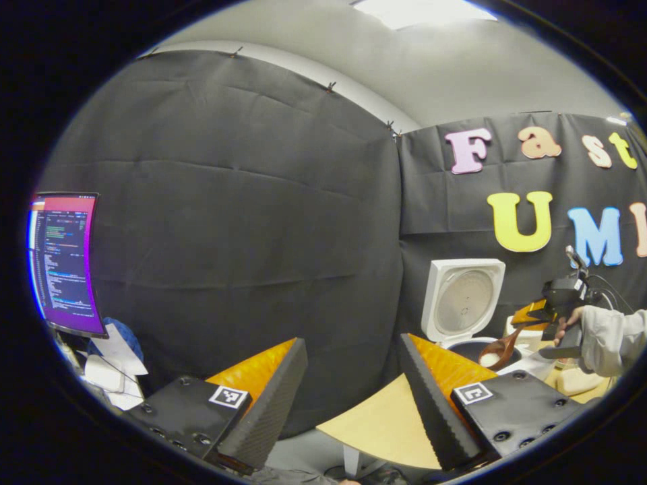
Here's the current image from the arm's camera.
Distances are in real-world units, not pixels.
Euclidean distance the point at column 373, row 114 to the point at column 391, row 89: 1597 millimeters
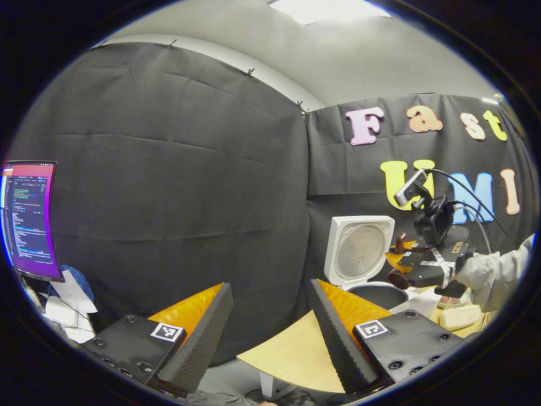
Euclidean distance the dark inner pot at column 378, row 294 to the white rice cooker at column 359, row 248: 227 millimeters
